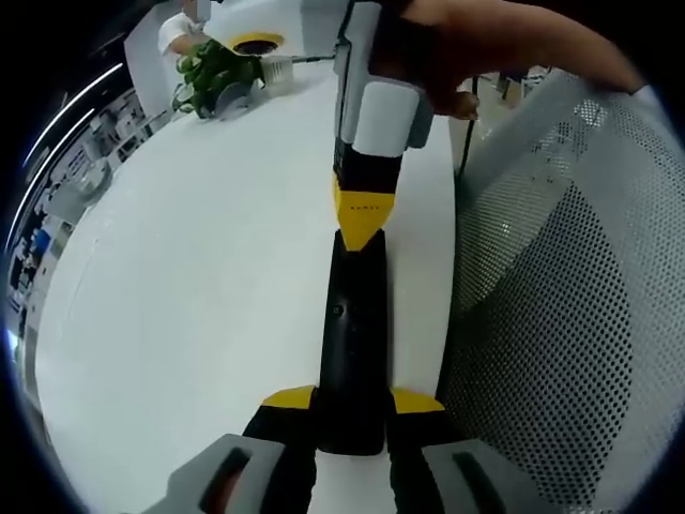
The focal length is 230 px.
Need depth of the point at <288, 123> from the camera. (Unit: mm) -> roughly 313 mm
Give the depth of the point at <311, 310> relative to the camera. (Unit: mm) -> roughly 152 mm
From the viewpoint of this shot, is the point at <303, 244> under 400 mm away? Return a boolean. -> true
